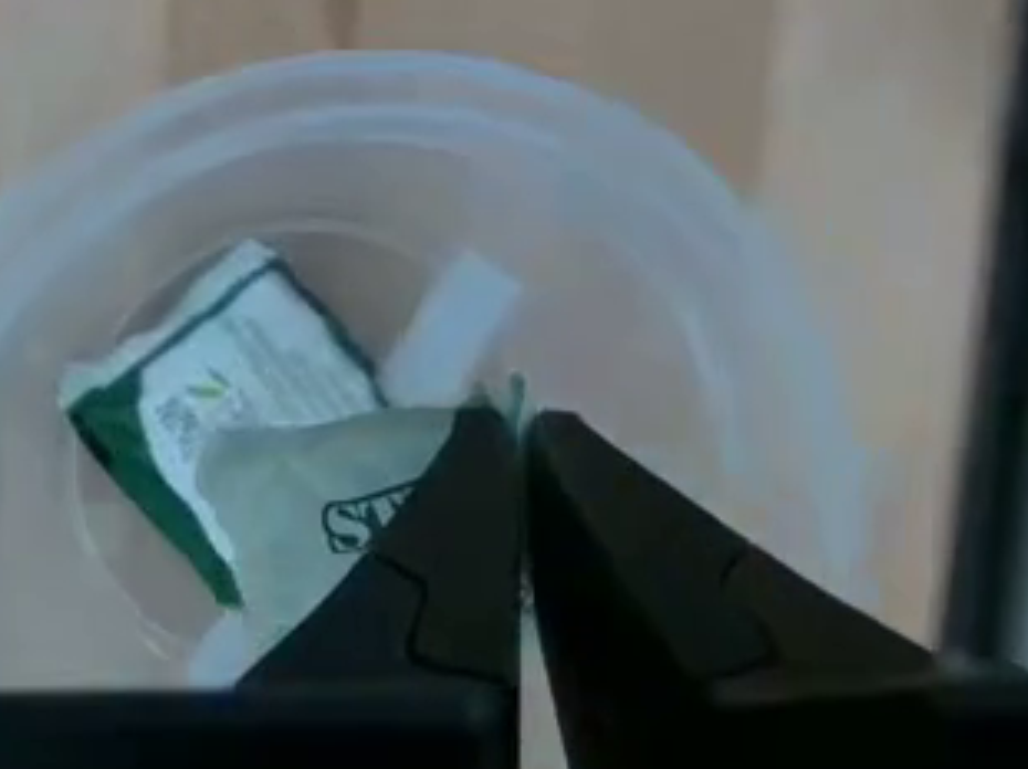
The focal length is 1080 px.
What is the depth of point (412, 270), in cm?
15.5
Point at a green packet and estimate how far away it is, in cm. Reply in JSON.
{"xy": [250, 362], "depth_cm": 13.8}
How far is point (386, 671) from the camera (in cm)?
5.9
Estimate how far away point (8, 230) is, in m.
0.140
